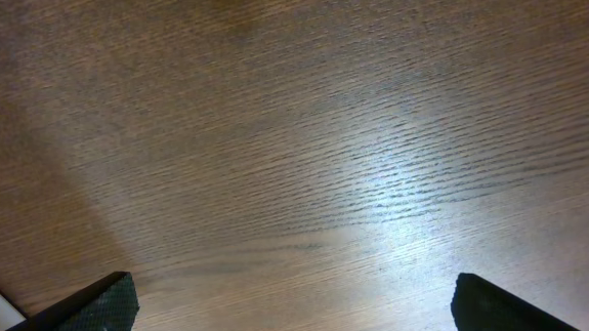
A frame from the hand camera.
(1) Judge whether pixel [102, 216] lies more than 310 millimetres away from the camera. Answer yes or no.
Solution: no
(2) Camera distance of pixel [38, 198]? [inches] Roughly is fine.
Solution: around 6 inches
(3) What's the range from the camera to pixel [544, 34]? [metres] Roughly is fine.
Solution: around 0.16 metres
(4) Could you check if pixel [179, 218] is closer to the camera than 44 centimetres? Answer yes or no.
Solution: yes
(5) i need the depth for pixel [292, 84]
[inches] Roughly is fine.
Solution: around 6 inches
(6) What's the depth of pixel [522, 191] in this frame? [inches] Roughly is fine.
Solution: around 8 inches
